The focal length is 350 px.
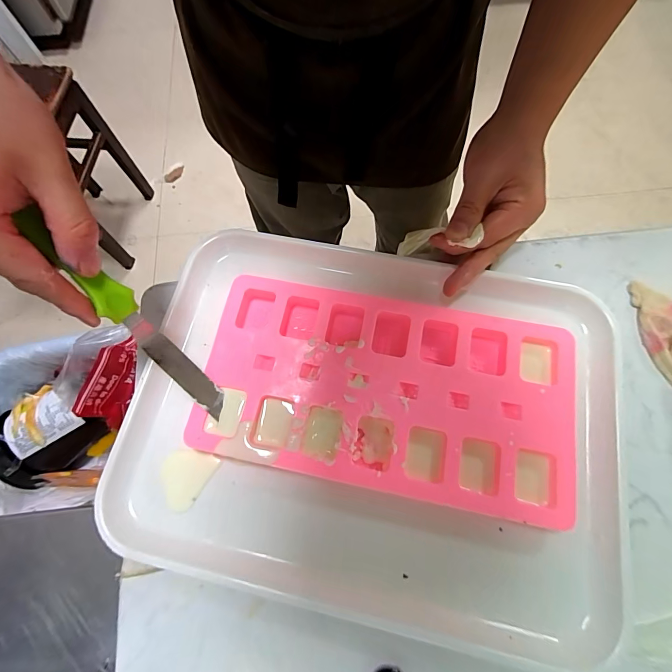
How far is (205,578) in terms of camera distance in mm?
255

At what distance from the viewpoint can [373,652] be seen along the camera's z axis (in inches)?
9.50

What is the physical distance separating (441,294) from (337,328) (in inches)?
3.94

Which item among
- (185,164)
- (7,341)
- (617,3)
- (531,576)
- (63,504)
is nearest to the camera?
(531,576)

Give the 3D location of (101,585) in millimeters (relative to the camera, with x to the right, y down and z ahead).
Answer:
(-184, 196, 278)

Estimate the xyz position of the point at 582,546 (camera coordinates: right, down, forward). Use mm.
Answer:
(172, 147, 247)

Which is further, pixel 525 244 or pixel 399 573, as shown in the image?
pixel 525 244

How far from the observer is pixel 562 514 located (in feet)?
0.80

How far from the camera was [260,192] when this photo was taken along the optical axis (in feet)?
2.12

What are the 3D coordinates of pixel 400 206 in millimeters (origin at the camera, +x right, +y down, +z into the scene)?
(117, -235, 641)

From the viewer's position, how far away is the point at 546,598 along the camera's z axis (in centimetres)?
23.5

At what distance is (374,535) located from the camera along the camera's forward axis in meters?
0.27

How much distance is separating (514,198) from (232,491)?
0.32m

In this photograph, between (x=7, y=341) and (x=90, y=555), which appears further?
(x=7, y=341)

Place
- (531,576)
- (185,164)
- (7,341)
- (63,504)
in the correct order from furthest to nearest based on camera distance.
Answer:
(185,164) → (7,341) → (63,504) → (531,576)

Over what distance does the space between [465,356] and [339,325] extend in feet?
0.36

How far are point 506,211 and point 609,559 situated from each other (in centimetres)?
26.1

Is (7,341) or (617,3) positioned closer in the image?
(617,3)

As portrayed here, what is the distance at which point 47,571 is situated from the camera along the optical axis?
0.28m

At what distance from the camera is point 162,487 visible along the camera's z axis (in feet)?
0.91

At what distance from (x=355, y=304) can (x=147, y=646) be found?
11.37 inches

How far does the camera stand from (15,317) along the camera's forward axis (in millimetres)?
1308

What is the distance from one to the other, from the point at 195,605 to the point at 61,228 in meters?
0.26
